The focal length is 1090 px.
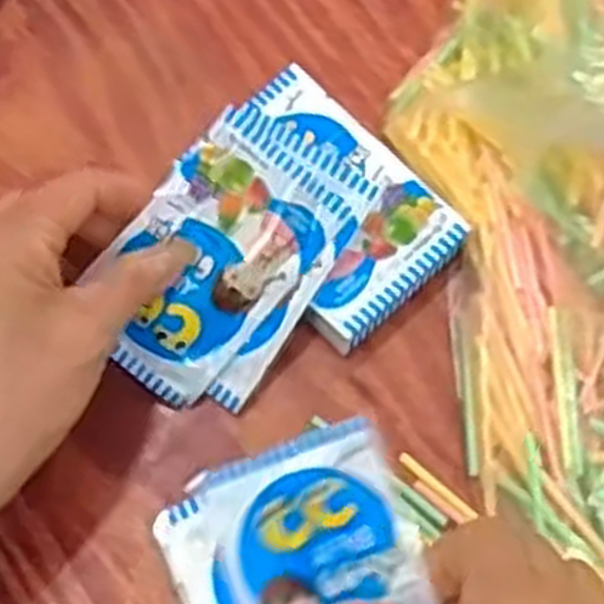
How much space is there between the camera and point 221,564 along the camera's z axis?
39.1cm

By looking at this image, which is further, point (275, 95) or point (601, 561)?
point (275, 95)

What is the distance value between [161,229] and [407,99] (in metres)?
0.128

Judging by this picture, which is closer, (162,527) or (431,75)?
(162,527)

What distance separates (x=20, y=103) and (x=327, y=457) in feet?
0.703

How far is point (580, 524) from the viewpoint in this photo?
411 millimetres

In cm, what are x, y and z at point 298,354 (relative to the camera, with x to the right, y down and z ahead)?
(-0.2, 2.1, 44.4)

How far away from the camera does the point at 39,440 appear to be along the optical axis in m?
0.366

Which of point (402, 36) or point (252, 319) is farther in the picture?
point (402, 36)

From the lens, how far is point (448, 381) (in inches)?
17.12

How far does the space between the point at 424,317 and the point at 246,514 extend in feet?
0.366

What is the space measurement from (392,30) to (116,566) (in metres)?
0.262

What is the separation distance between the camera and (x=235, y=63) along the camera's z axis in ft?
1.590

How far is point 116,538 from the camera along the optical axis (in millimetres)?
421

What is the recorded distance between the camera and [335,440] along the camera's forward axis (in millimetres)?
397

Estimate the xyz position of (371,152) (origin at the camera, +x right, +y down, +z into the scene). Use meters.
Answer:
(0.029, -0.062, 0.449)

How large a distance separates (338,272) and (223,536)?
0.360ft

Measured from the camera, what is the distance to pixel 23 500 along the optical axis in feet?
1.404

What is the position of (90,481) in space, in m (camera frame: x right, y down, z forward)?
(-0.083, 0.071, 0.434)

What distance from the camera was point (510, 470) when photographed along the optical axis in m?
0.419
